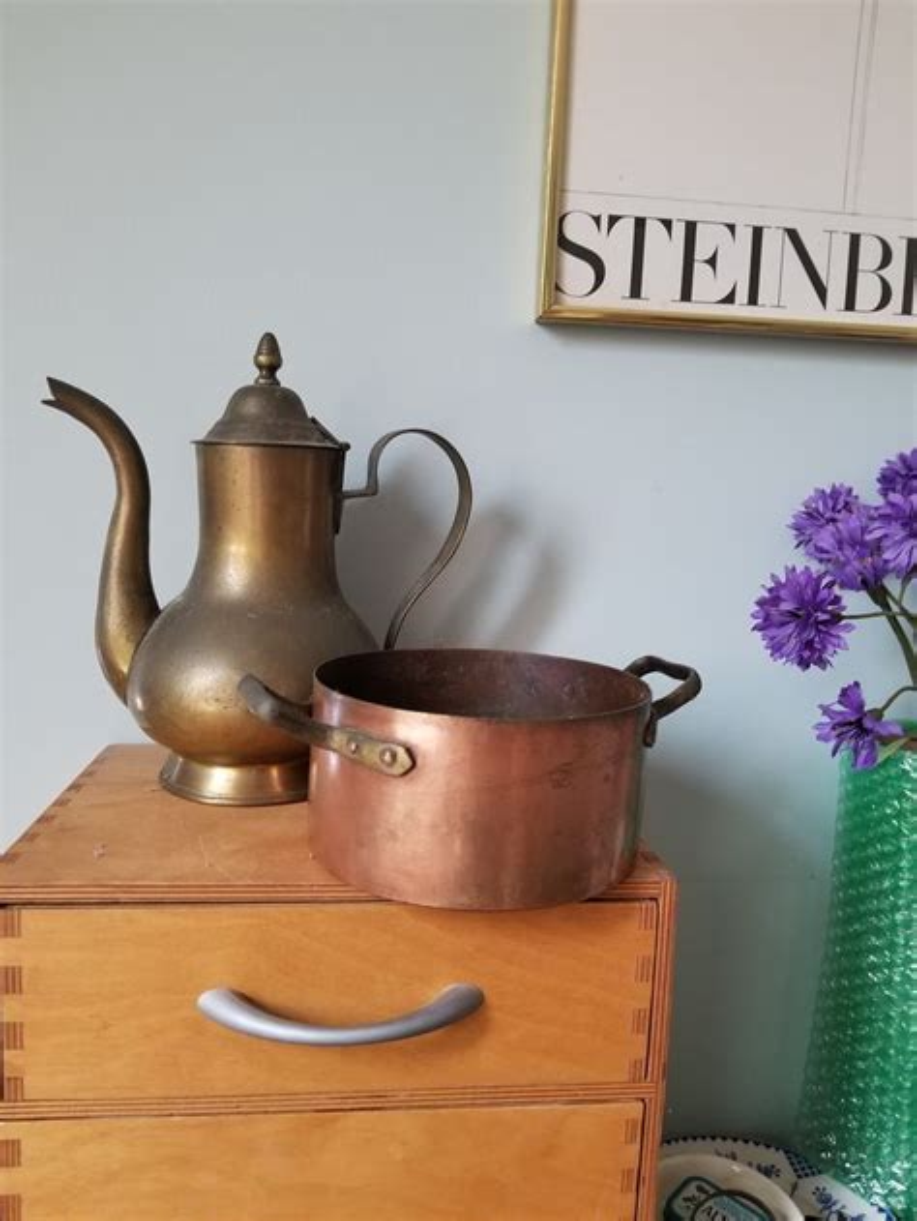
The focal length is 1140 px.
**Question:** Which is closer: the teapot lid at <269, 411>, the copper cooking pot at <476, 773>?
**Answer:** the copper cooking pot

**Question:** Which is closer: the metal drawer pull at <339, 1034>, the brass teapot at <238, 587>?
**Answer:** the metal drawer pull

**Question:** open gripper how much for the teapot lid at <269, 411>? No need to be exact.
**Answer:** roughly 7 centimeters

